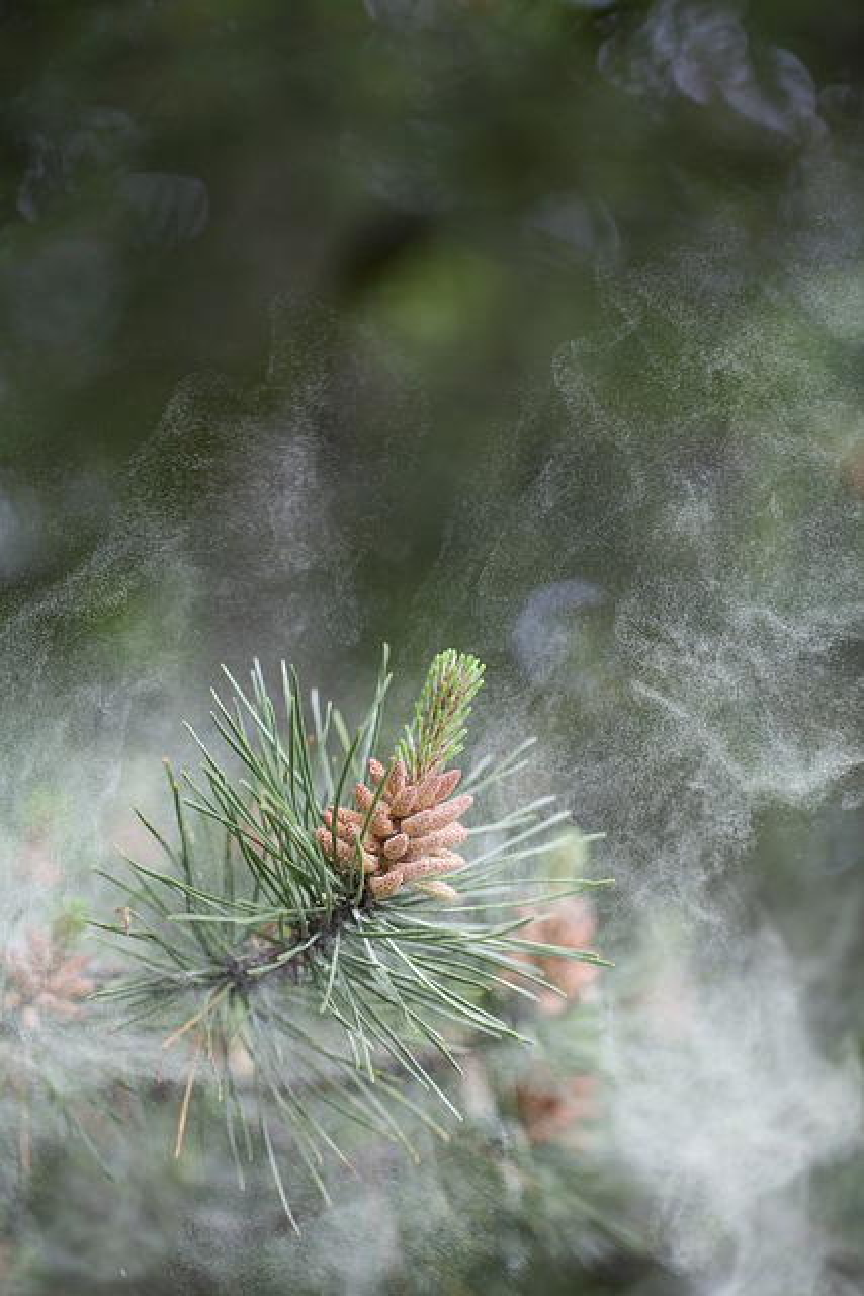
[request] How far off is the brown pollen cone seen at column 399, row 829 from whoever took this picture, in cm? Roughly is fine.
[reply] 46 centimeters.
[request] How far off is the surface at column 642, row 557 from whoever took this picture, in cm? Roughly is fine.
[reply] 59 centimeters.
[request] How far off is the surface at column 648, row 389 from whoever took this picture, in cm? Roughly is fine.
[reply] 60 centimeters.
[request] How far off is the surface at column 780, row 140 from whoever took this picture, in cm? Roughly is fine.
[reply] 63 centimeters.
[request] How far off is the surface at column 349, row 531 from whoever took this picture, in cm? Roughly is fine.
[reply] 60 centimeters.
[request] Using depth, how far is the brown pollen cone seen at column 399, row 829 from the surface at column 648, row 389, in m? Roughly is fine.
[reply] 0.20 meters.
